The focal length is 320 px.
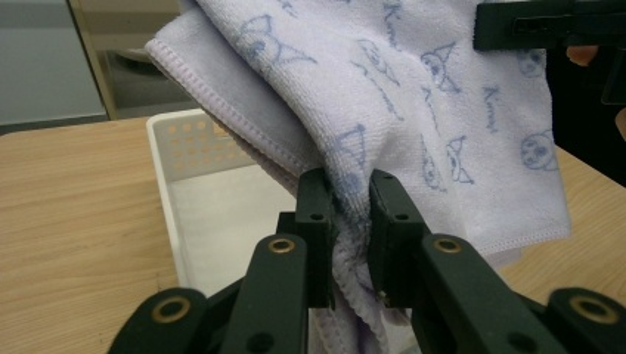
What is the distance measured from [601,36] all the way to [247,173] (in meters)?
0.33

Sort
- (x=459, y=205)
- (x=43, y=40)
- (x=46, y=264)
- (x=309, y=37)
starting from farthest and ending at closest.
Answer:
1. (x=43, y=40)
2. (x=46, y=264)
3. (x=459, y=205)
4. (x=309, y=37)

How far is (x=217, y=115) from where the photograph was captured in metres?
0.10

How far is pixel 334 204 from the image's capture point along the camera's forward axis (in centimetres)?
9.7

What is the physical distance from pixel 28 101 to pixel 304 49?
1.44 metres

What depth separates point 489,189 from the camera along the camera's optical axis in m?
0.18

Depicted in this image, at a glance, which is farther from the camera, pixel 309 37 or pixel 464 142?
pixel 464 142

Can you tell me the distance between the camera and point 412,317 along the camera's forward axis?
0.08 meters

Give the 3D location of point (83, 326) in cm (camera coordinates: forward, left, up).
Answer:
(24.5, 17.7, -11.5)

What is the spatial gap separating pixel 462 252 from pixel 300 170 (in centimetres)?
5.8

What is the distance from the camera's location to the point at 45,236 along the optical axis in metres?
0.30

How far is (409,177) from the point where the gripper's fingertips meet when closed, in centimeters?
3.4

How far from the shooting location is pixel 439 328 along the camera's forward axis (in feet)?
0.23

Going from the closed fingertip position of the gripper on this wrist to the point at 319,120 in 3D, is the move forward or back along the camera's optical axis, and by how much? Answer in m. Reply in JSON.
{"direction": "back", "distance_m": 0.023}

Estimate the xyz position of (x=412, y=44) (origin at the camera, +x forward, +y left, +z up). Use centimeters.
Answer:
(16.7, -5.2, 6.9)

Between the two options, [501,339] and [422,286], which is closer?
[501,339]

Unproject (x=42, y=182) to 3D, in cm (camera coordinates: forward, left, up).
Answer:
(34.3, 29.3, -0.5)

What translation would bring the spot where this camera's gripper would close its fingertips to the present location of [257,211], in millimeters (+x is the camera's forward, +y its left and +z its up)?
(239, 71, -30)

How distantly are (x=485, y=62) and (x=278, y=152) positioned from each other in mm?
141

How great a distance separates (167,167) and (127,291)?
0.442 feet

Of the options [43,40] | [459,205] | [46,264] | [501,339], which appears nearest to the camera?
[501,339]

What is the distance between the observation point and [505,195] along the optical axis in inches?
7.05

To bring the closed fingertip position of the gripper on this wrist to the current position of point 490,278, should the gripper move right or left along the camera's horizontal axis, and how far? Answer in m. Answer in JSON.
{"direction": "right", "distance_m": 0.024}

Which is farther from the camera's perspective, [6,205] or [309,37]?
[6,205]

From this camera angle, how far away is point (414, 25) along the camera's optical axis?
0.533ft

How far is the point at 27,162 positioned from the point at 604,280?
0.66 metres

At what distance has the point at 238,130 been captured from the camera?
0.329ft
